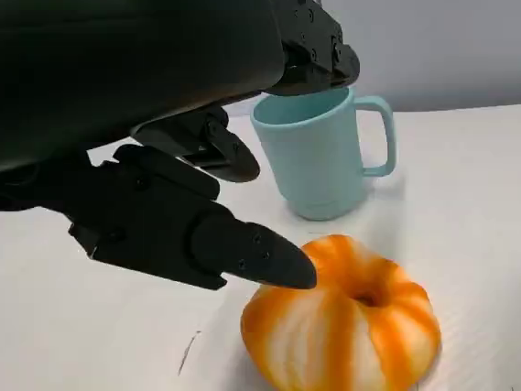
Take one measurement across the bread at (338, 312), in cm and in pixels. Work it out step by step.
True size ≈ 10.2 cm
Endpoints: (243, 312), (433, 312)
Size in pixels = 433 − 243 = 190 px
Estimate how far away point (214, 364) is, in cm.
22.5
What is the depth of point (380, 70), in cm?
43.8
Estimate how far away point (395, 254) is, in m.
0.261
